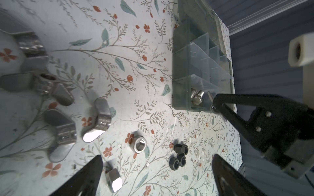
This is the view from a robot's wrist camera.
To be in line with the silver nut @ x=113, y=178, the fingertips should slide 0.053 m to the left.
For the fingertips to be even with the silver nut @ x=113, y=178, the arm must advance 0.021 m.
